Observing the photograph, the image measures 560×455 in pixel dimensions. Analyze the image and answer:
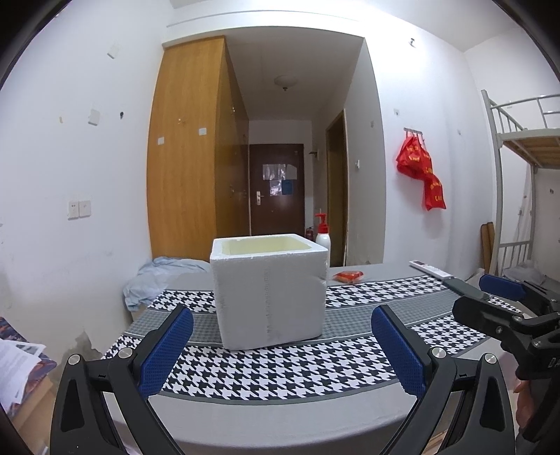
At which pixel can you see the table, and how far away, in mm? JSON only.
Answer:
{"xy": [280, 371], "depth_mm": 279}

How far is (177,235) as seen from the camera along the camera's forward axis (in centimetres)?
154.8

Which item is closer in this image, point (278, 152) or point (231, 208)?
point (231, 208)

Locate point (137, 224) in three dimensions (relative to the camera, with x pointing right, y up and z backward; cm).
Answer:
(-106.9, 14.0, -134.1)

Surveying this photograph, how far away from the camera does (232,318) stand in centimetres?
30.8

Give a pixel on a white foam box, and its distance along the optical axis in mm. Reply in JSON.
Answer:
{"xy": [268, 292], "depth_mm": 315}

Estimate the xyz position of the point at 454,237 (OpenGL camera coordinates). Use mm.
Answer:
(1639, 63, -1563)

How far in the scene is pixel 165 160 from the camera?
55.84 inches

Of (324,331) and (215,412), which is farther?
(324,331)

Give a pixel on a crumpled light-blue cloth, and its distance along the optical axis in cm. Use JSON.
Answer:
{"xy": [165, 277], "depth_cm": 128.6}

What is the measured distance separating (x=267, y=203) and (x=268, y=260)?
382.8 centimetres

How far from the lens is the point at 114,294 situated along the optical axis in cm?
102.9

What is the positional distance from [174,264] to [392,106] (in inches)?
83.55

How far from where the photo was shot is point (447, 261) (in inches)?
63.09

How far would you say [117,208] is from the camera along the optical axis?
3.548 ft

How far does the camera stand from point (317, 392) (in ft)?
0.767

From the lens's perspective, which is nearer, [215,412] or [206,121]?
[215,412]

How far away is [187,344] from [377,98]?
1.937 metres

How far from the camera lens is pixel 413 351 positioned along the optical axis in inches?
2.65

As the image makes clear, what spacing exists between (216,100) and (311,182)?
113.19 inches
